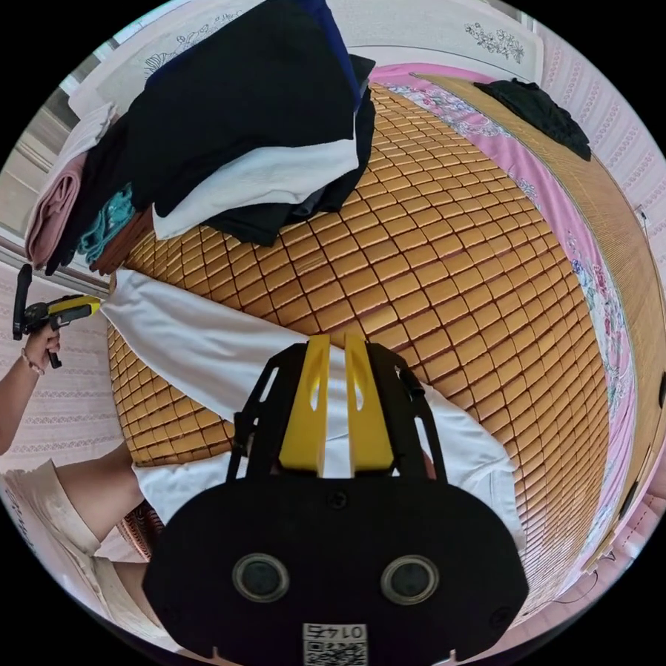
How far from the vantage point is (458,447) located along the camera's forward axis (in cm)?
24.9

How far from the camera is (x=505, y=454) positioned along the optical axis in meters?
0.233

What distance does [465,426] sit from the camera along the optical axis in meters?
0.249

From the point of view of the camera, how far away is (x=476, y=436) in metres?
0.244

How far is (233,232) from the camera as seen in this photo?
1.071 feet

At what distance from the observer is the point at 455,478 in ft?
0.807

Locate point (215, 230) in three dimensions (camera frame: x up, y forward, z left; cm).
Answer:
(21.5, 37.0, 24.8)

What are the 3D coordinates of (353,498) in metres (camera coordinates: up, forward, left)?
(-0.042, 0.043, -0.005)

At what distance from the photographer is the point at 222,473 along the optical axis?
0.300 m

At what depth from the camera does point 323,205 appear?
0.315 metres

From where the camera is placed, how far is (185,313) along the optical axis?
0.343 metres

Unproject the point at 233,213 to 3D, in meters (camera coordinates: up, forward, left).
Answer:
(0.197, 0.291, 0.165)
